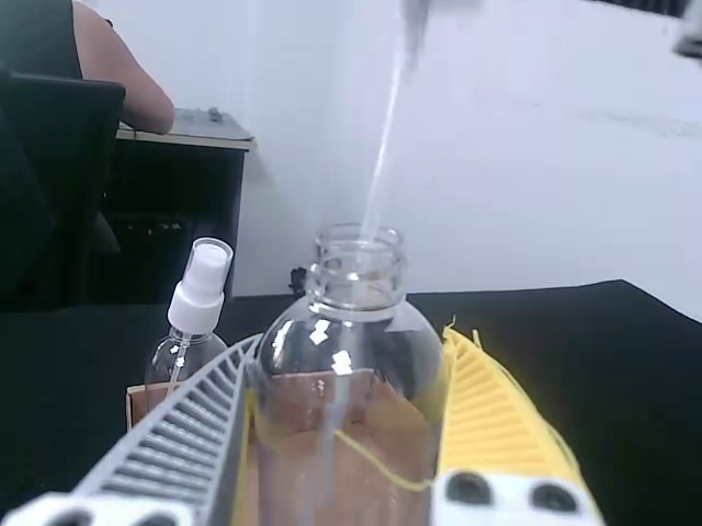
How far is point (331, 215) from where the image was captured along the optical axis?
1.625 metres

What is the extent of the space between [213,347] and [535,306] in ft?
1.545

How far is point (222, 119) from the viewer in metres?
1.658

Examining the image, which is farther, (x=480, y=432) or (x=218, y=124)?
(x=218, y=124)

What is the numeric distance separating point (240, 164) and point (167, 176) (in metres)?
0.229

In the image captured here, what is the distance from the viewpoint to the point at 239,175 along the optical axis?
160.5cm

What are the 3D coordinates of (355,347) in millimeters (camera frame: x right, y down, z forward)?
(4, 19, 104)

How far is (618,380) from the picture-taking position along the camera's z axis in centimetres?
47.4

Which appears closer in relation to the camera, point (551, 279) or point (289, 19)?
point (551, 279)

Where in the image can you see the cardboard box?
(140,400)

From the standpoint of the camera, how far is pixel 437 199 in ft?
3.673

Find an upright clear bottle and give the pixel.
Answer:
(349,382)

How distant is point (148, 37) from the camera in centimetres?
159.8

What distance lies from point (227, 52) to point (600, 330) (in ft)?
4.681

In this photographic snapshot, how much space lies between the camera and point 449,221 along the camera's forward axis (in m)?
1.084

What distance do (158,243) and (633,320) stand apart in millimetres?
1321

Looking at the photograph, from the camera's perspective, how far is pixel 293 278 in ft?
6.040

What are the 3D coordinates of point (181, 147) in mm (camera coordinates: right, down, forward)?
(-480, -335, 1527)

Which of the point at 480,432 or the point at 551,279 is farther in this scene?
the point at 551,279
